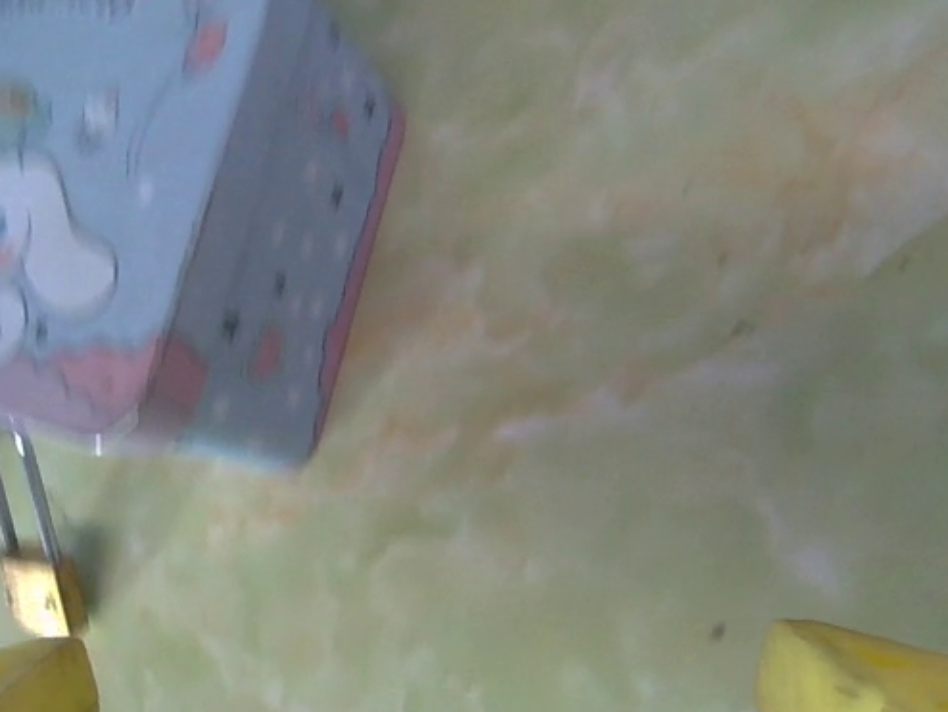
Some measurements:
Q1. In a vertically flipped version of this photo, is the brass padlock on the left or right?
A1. left

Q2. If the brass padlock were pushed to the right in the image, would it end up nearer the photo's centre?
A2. yes

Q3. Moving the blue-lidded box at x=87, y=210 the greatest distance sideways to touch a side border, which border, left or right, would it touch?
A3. right

